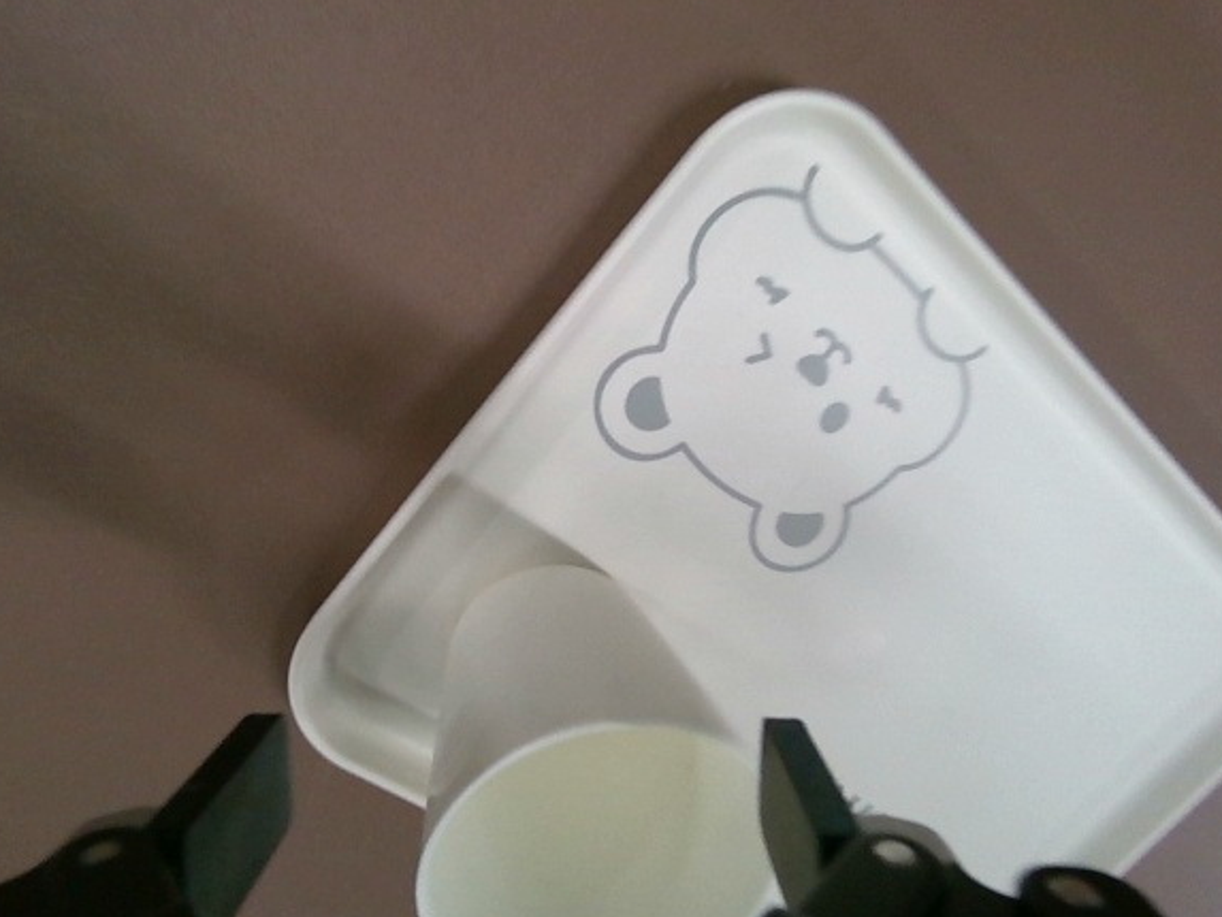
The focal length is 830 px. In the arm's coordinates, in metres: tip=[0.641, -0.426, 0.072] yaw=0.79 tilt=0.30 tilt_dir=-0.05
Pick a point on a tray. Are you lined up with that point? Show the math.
Tray: pixel (997, 638)
Going straight down, the gripper lands at: (493, 627)
Error right in the picture ≈ 0.169 m
Error up in the picture ≈ -0.037 m
Picture right, in the arm's axes = (cos(yaw), sin(yaw)) = (cos(0.79), sin(0.79)) = (0.704, 0.710)
Picture up, in the arm's axes = (-sin(yaw), cos(yaw)) = (-0.710, 0.704)
Move = error right × picture right + error up × picture up = 0.169 × (0.704, 0.710) + (-0.037) × (-0.710, 0.704) = (0.145, 0.094) m
Goal = tip + move = (0.641, -0.426) + (0.145, 0.094) = (0.786, -0.332) m
Length of the move = √(0.145² + 0.094²) = 0.173 m
Lined up (within 0.02 m)? 0.173 ≥ 0.02, so no
